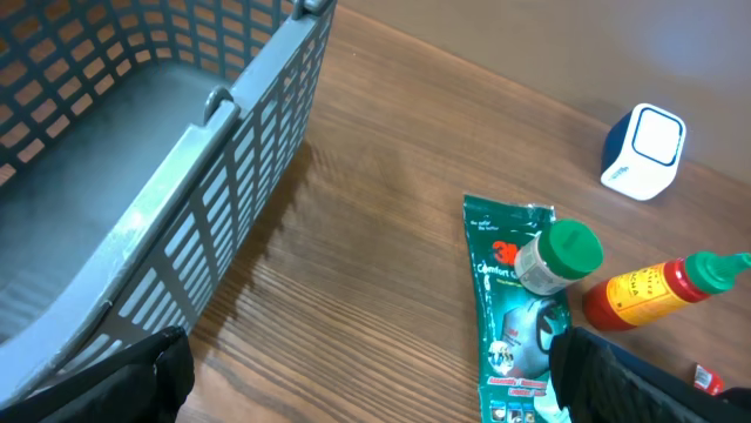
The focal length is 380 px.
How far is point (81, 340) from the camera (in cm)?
15.1
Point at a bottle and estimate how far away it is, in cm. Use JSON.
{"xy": [637, 297], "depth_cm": 41.6}
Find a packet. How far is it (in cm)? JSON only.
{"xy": [522, 317], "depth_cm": 45.0}
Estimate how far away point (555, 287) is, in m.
0.447
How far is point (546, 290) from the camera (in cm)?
45.7
